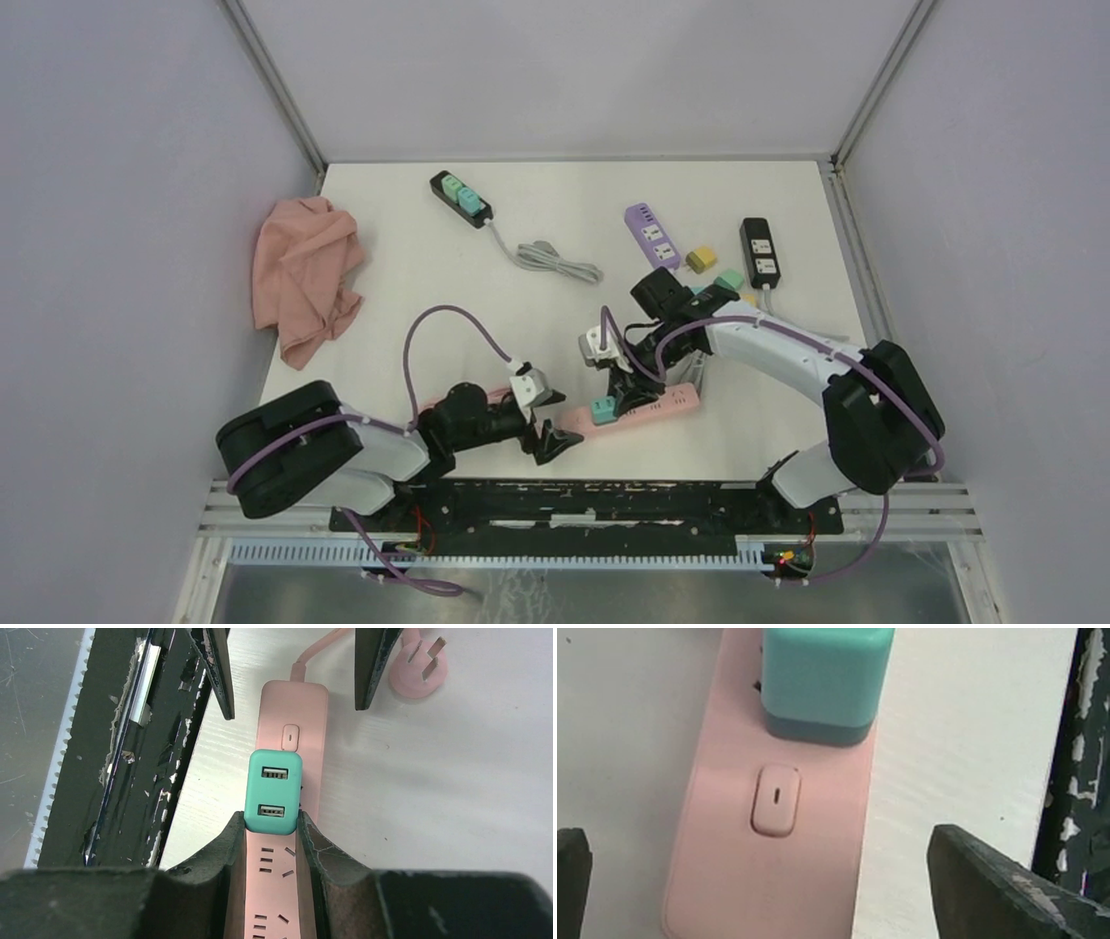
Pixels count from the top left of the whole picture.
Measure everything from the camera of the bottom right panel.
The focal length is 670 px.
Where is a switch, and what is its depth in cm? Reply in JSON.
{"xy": [776, 802], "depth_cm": 15.3}
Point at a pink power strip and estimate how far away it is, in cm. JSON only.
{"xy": [767, 879], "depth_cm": 14.8}
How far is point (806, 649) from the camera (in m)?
0.13
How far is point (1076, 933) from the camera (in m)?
0.09
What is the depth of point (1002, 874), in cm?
11.0
